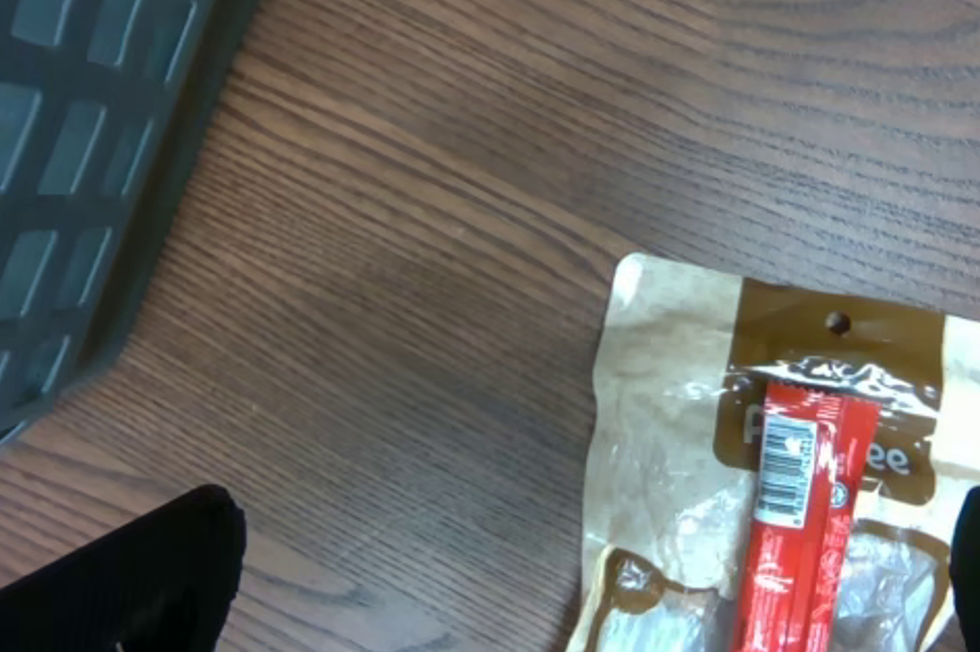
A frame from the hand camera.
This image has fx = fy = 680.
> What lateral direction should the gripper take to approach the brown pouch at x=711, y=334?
Right.
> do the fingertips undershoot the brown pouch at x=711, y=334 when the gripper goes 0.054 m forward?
Yep.
